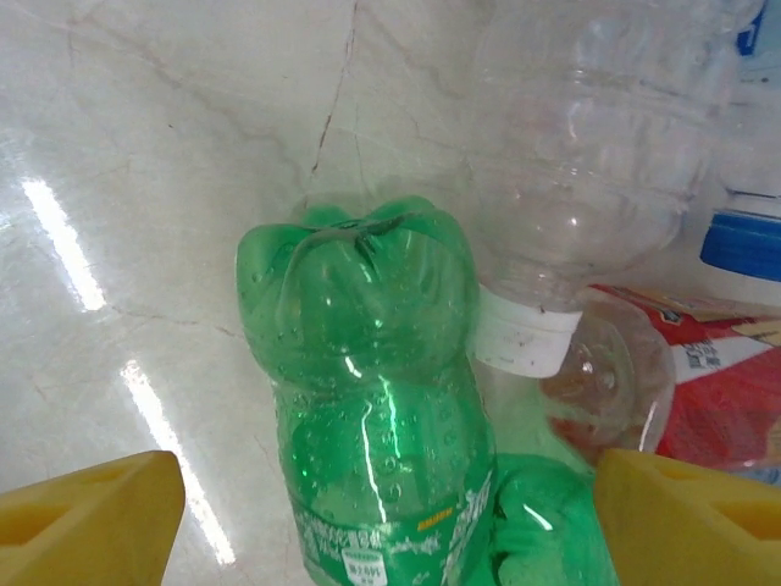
**Question:** Would pulling the blue cap @ (741, 244) toward the white cap @ (521, 341) mean dragging it to the right in the image?
**Answer:** no

**Question:** Measuring the blue cap @ (741, 244)'s sideways offset from the gripper along the camera's right-to-left axis, is it positive or negative?
**Answer:** negative

**Question:** Suppose a gust pushed the white cap @ (521, 341) leftward in the camera's view. Would that bring it nearer to the green bottle @ (359, 308) side to side?
**Answer:** yes

**Question:** A horizontal line sweeps down the photo from the top edge. Which of the blue cap @ (741, 244) or the white cap @ (521, 341) does it touch first?
**Answer:** the blue cap

**Question:** Relative to the blue cap @ (741, 244), does the green bottle @ (359, 308) belong to the background or the foreground of the shot?
**Answer:** the foreground

